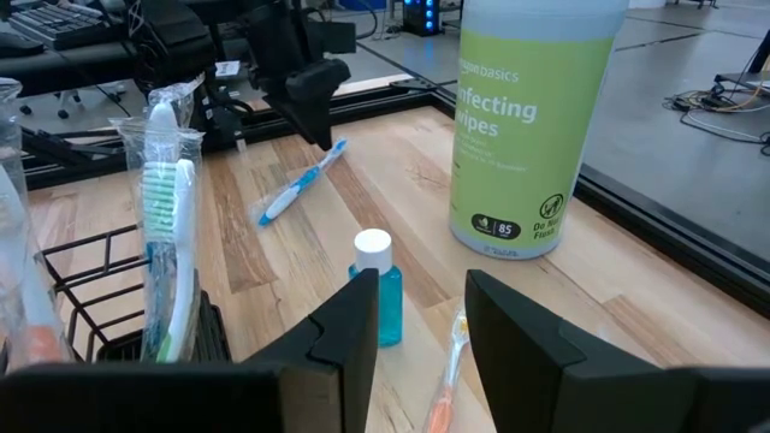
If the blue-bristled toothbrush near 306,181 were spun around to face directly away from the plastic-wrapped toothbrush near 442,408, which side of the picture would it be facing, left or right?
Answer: Left
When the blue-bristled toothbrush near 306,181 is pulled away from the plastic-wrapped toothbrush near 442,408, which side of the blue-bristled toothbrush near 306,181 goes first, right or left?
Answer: Left
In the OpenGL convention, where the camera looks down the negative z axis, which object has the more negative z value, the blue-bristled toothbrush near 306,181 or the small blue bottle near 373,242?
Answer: The blue-bristled toothbrush
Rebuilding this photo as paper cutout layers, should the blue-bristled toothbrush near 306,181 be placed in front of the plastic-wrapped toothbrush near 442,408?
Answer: No
